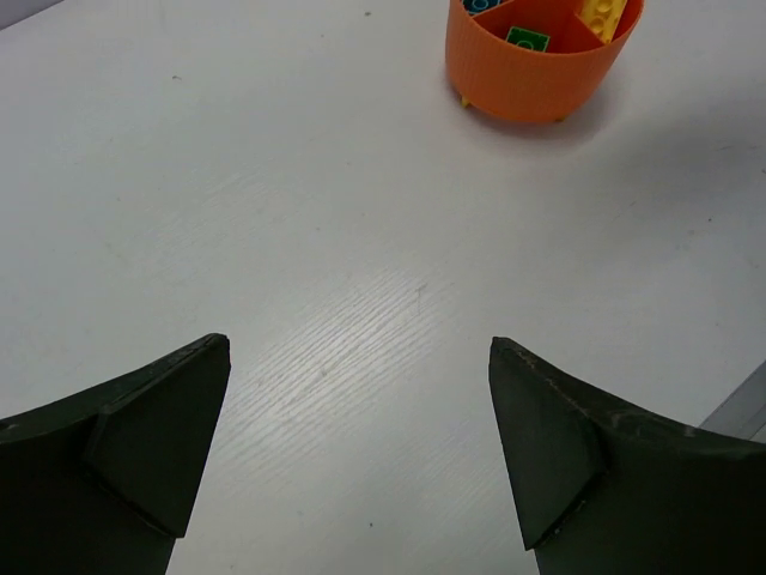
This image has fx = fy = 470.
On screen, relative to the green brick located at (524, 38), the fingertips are lower.
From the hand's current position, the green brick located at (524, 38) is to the right.
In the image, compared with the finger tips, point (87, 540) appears lower.
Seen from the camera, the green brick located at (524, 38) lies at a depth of 374 mm.
